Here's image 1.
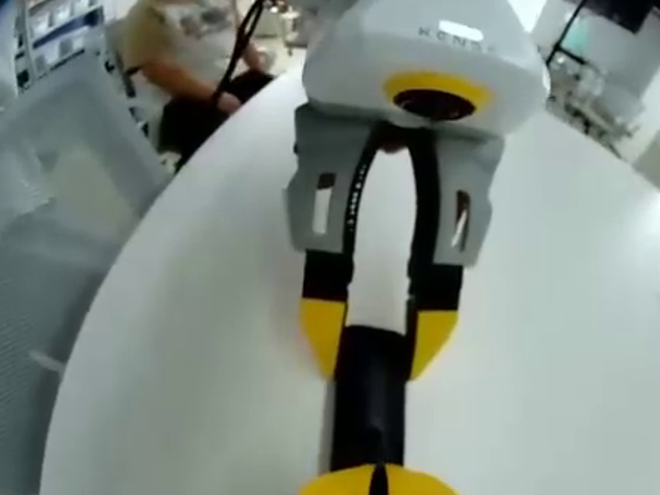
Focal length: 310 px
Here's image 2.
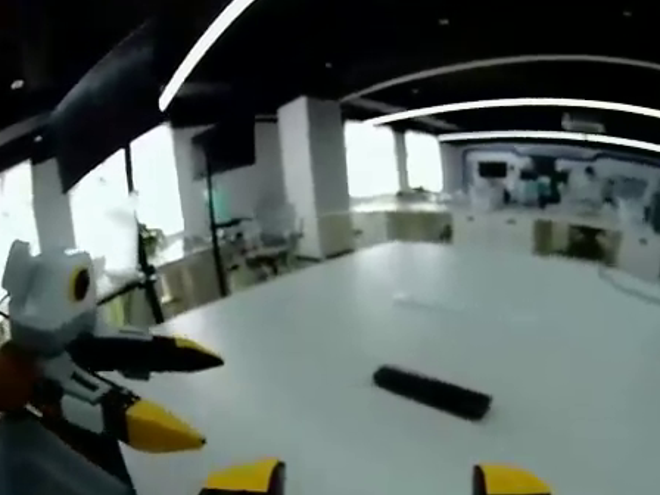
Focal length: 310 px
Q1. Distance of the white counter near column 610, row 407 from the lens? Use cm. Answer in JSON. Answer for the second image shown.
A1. {"result_cm": 21.8}

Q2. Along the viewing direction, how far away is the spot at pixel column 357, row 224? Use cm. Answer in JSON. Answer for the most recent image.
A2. {"result_cm": 379.1}

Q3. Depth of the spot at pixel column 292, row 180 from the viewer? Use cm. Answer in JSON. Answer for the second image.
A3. {"result_cm": 409.3}

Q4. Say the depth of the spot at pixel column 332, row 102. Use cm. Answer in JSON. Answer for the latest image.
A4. {"result_cm": 398.9}

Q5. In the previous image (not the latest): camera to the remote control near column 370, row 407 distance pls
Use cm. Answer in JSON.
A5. {"result_cm": 14.3}

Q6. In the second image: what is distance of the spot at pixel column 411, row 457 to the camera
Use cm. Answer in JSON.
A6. {"result_cm": 23.8}

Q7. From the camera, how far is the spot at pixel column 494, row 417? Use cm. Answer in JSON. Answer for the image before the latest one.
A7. {"result_cm": 15.1}

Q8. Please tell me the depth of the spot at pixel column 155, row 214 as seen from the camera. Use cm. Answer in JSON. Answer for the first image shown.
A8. {"result_cm": 23.8}

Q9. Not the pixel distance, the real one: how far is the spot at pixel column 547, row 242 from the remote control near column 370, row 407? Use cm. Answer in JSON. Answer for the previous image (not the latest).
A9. {"result_cm": 23.9}

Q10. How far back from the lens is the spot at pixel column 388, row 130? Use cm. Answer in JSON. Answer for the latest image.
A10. {"result_cm": 497.6}

